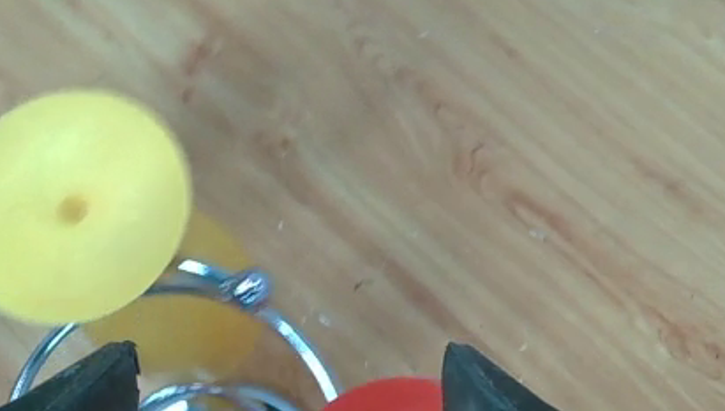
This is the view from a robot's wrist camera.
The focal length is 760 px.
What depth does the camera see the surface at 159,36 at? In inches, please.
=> The depth is 21.5 inches.
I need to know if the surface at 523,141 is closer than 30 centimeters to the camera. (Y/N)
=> N
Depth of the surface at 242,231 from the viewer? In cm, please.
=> Depth: 50.0 centimeters.
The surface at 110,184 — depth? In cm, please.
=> About 22.7 centimeters from the camera.
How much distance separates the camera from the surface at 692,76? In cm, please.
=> Approximately 55.5 centimeters.
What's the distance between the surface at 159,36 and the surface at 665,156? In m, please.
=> The distance is about 0.363 meters.
